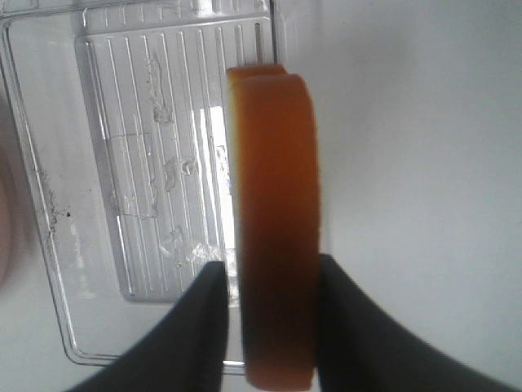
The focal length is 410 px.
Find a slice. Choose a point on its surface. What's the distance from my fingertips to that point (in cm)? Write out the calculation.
Where the fingertips would meet: at (261, 287), depth: about 12.0 cm
Slice: at (276, 177), depth: about 9.4 cm
Forward = object depth - fingertip depth = 9.4 - 12.0 = -2.6 cm
Right of the fingertips: about 0.3 cm
Down from the fingertips: about -3.2 cm
Straight-line distance = sqrt(forward^2 + right^2 + down^2) = sqrt((-2.6)^2 + 0.3^2 + (-3.2)^2) = 4.1 cm
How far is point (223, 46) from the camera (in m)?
0.23
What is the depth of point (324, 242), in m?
0.25
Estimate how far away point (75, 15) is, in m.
0.24
